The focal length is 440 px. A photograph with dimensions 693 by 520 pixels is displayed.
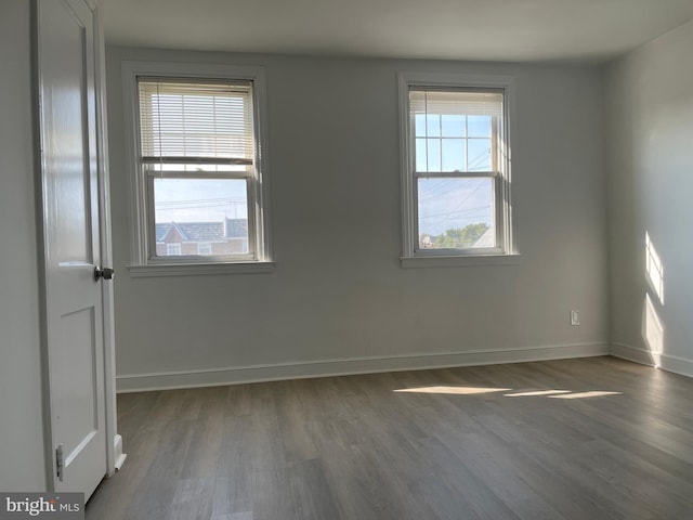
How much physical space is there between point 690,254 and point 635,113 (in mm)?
1266

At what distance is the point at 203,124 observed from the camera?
343cm

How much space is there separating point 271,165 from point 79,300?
2.01 m

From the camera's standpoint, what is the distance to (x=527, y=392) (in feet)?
10.1

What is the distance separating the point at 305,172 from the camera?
3.55 m

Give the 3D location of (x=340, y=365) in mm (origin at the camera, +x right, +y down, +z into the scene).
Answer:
(-49, 863, 3621)

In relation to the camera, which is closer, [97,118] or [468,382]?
[97,118]

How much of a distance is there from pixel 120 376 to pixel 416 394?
7.19ft

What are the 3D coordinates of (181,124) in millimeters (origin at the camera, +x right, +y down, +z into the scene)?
(-1268, -1044, 3404)

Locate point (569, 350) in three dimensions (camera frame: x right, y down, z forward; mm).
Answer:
(2004, 814, 3992)

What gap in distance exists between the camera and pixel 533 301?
394 cm

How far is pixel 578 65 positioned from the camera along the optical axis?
155 inches

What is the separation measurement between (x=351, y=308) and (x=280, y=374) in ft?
2.53

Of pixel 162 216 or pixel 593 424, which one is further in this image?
pixel 162 216

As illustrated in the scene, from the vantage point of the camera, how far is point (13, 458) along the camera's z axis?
4.19 ft

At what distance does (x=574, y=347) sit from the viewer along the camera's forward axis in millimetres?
4004

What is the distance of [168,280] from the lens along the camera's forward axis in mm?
3393

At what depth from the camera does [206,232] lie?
348 centimetres

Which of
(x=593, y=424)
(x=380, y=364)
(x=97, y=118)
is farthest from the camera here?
(x=380, y=364)

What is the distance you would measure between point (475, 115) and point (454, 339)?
1.96 m

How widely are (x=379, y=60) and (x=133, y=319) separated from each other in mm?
2824

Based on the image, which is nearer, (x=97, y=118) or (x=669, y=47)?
(x=97, y=118)

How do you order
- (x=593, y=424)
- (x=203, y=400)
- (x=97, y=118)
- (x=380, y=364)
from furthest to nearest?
(x=380, y=364), (x=203, y=400), (x=593, y=424), (x=97, y=118)
